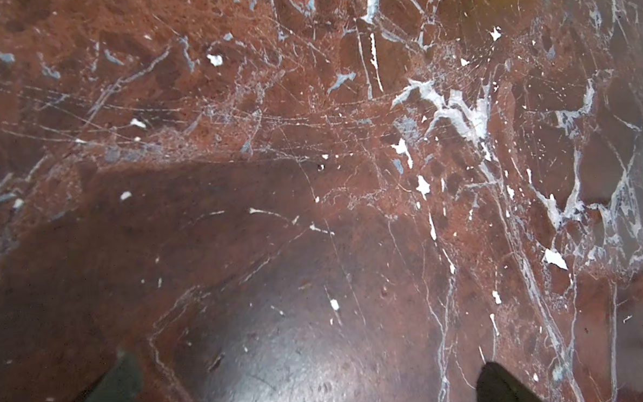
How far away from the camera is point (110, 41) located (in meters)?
0.13

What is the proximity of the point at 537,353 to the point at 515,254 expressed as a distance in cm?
5.9

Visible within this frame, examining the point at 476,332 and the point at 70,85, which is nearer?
the point at 70,85

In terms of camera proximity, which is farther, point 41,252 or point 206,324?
point 206,324

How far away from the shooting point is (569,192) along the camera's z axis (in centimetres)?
29.4

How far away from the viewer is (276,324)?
15.4cm

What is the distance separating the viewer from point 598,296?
29.5 centimetres

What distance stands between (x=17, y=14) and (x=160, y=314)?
0.11 m

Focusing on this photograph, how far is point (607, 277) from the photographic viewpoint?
307 mm

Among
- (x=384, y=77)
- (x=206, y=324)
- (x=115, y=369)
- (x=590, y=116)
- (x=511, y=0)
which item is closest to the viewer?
(x=115, y=369)

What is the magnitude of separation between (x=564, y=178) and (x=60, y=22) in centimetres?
33.2

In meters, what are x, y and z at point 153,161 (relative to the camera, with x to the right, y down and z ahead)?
(-0.064, -0.014, 0.135)

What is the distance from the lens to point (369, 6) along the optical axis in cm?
20.4

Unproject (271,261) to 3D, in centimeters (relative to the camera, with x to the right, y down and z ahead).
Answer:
(-2.2, 2.3, 15.6)

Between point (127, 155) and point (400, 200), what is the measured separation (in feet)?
0.44

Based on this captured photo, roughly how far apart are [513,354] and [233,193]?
194 mm

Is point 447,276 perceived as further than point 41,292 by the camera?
Yes

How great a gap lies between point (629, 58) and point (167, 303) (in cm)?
50.7

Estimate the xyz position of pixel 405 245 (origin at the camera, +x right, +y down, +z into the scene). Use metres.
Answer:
(0.044, 0.021, 0.197)

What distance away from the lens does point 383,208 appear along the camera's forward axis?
19.2 centimetres

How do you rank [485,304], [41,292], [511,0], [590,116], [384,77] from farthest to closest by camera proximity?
[590,116]
[511,0]
[485,304]
[384,77]
[41,292]

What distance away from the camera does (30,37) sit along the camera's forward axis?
0.12 m

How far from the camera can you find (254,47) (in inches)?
6.40
